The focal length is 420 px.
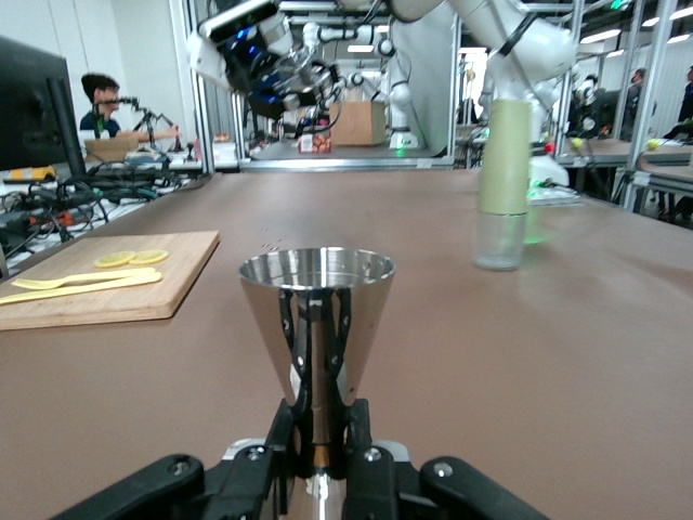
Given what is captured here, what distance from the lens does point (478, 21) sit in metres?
0.844

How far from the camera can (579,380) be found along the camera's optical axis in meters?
0.357

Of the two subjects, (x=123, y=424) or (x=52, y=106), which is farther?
(x=52, y=106)

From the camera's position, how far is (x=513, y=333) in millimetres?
439

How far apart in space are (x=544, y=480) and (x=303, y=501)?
193 millimetres

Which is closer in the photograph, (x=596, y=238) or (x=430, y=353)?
(x=430, y=353)

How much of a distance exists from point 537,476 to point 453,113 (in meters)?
2.382

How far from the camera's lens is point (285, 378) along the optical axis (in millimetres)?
120

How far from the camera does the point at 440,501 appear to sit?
0.102 meters

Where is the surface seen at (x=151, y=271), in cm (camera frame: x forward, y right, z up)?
(55.6, -26.6, -0.9)

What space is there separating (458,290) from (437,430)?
0.272 metres

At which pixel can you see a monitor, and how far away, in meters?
(33, 108), 1.139 meters

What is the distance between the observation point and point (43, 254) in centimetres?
70.9

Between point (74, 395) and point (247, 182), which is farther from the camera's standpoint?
point (247, 182)

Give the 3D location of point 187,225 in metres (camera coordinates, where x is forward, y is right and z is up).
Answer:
(0.903, -0.351, 0.083)

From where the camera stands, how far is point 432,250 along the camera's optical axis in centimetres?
71.0

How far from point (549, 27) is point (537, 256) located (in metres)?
0.529

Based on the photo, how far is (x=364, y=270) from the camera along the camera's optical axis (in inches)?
5.80
